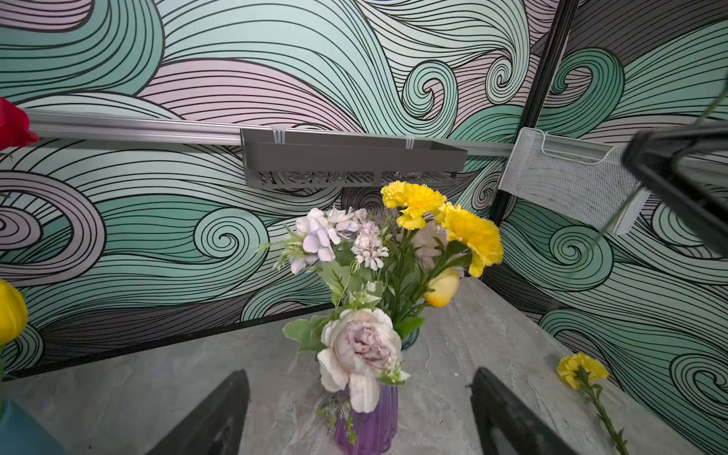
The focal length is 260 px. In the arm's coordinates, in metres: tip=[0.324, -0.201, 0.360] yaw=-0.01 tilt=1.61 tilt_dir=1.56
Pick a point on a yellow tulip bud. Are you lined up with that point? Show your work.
Yellow tulip bud: pixel (442, 289)
Spot straight below the gripper: below the image
Gap right in the image ≈ 0.101 m
Gap up in the image ≈ 0.166 m
Image right, in the arm's axes = (cos(yaw), sin(yaw)) = (cos(-0.01), sin(-0.01)) = (1.000, -0.010)
Image up, in the arm's axes = (-sin(yaw), cos(yaw)) = (0.010, 1.000)
Move = gap right * image right + gap up * image up = 0.101 * (1.000, -0.010) + 0.166 * (0.010, 1.000) = (0.103, 0.165) m
Goal = tip + move = (0.324, -0.201) + (0.103, 0.165) = (0.427, -0.036) m
Length of the move = sqrt(0.103^2 + 0.165^2) = 0.195 m
Lined up (within 0.02 m)? 0.195 >= 0.02, so no
